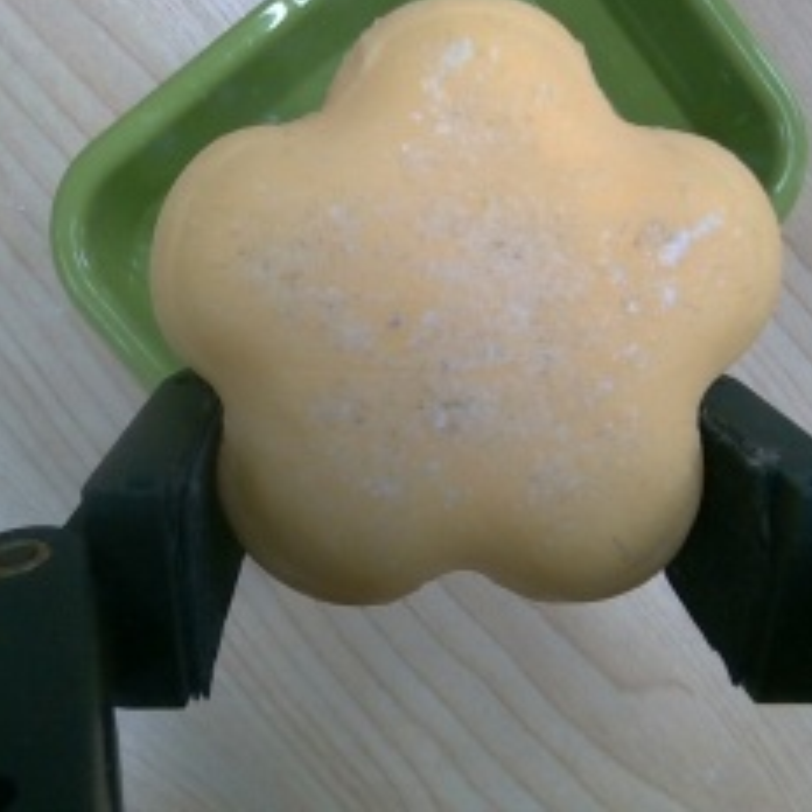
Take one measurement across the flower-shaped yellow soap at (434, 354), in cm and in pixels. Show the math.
Actual size ≈ 5.6 cm
Opposite edges: (271, 572), (614, 116)
Size in pixels = √((614 - 271)² + (572 - 116)²) = 571 px
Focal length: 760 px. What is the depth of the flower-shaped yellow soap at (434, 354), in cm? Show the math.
Depth = focal length × actual size / size in pixels = 760 × 5.6 / 571 = 7.5 cm
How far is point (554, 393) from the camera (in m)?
0.071
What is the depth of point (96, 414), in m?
0.171
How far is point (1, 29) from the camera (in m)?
0.163
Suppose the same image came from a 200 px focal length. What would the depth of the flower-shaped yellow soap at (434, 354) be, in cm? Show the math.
Depth = focal length × actual size / size in pixels = 200 × 5.6 / 571 = 2.0 cm
